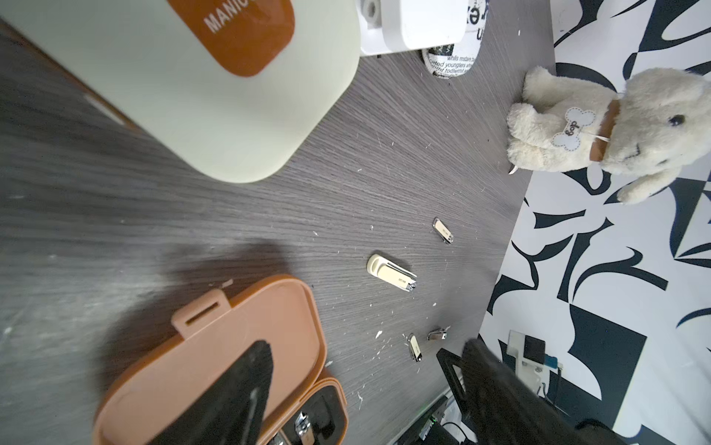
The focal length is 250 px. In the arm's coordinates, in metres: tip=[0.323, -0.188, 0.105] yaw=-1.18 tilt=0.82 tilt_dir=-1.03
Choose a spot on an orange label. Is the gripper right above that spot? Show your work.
Orange label: at (243, 30)
Going straight down, the gripper lands at: (257, 266)
Gap right in the picture ≈ -0.003 m
Gap up in the picture ≈ 0.108 m
Picture right, in the arm's axes = (cos(yaw), sin(yaw)) = (cos(-1.18), sin(-1.18)) = (0.381, -0.925)
Picture up, in the arm's axes = (-sin(yaw), cos(yaw)) = (0.925, 0.381)
Move = gap right × picture right + gap up × picture up = -0.003 × (0.381, -0.925) + 0.108 × (0.925, 0.381) = (0.099, 0.044) m
New position = tip + move = (0.323, -0.188) + (0.099, 0.044) = (0.422, -0.144) m
Distance to move = √(0.099² + 0.044²) = 0.108 m
Lined up (within 0.02 m)? 0.108 ≥ 0.02, so no
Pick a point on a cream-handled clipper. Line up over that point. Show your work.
Cream-handled clipper: at (381, 267)
Going straight down, the gripper lands at: (257, 266)
Gap right in the picture ≈ 0.109 m
Gap up in the picture ≈ -0.047 m
Picture right, in the arm's axes = (cos(yaw), sin(yaw)) = (cos(-1.18), sin(-1.18)) = (0.381, -0.925)
Picture up, in the arm's axes = (-sin(yaw), cos(yaw)) = (0.925, 0.381)
Move = gap right × picture right + gap up × picture up = 0.109 × (0.381, -0.925) + (-0.047) × (0.925, 0.381) = (-0.002, -0.119) m
New position = tip + move = (0.323, -0.188) + (-0.002, -0.119) = (0.321, -0.307) m
Distance to move = √((-0.002)² + (-0.119)²) = 0.119 m
Lined up before moving (within 0.02 m)? 0.119 ≥ 0.02, so no
